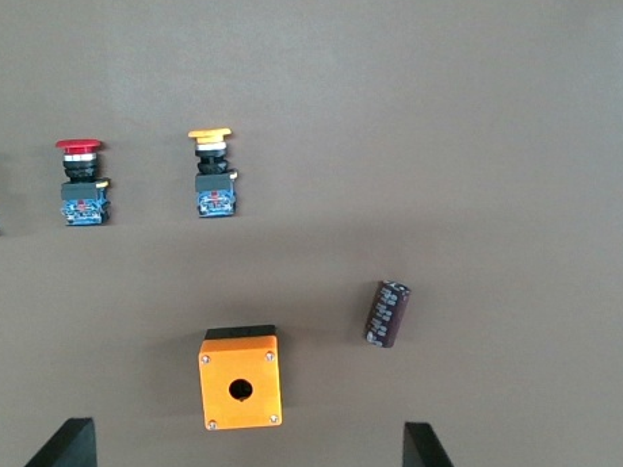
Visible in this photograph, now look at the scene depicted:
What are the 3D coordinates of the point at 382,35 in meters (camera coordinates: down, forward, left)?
(-0.181, 0.485, -0.065)

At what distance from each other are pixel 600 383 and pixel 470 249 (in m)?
0.217

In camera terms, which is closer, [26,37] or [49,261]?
[26,37]

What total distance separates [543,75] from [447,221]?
0.534 ft

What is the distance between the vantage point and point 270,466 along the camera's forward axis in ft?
1.852

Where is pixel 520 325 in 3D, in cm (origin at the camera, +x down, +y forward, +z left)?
(9.7, 55.4, -21.8)

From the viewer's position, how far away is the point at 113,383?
20.92 inches

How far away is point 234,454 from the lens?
1.831 feet

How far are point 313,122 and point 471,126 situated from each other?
15.2 centimetres

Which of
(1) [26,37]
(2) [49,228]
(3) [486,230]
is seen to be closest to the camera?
(1) [26,37]

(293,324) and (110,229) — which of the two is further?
(293,324)

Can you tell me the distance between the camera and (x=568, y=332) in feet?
1.838

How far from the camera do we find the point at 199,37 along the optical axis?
0.472 metres

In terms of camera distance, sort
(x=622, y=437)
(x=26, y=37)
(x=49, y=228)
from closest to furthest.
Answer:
(x=26, y=37) → (x=49, y=228) → (x=622, y=437)

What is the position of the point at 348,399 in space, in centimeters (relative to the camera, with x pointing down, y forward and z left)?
(17.8, 55.6, -3.9)

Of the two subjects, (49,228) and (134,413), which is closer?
(49,228)

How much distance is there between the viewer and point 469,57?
0.496 meters

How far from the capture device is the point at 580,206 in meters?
0.533

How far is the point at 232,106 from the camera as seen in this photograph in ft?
1.598

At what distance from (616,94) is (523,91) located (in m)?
0.092

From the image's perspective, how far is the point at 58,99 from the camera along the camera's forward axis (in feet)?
1.552

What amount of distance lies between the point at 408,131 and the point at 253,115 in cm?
14.7

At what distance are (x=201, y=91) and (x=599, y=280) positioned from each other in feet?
1.456
